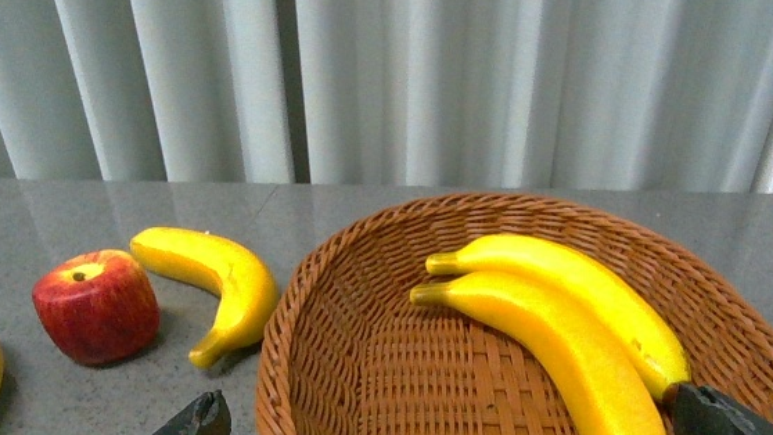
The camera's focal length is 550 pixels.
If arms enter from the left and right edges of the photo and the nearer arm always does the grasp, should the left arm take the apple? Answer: yes
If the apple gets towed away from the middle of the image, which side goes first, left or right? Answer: left
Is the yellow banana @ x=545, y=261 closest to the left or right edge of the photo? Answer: right
